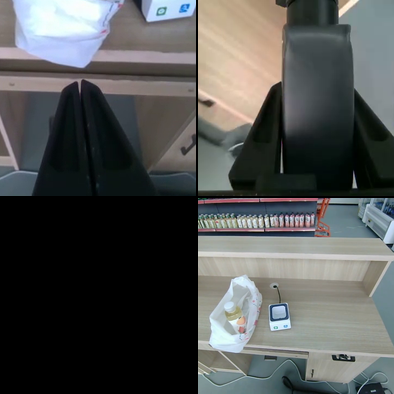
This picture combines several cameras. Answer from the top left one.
[INFO] straight-line distance the bag at pixel (57, 5) to pixel (23, 47) (meters): 0.10
[INFO] camera-to-bag at pixel (57, 5) distance (meters): 0.41
[INFO] pixel (190, 2) range from camera (meters): 0.56
[INFO] Distance (pixel (38, 24), pixel (190, 2)) (meters): 0.31
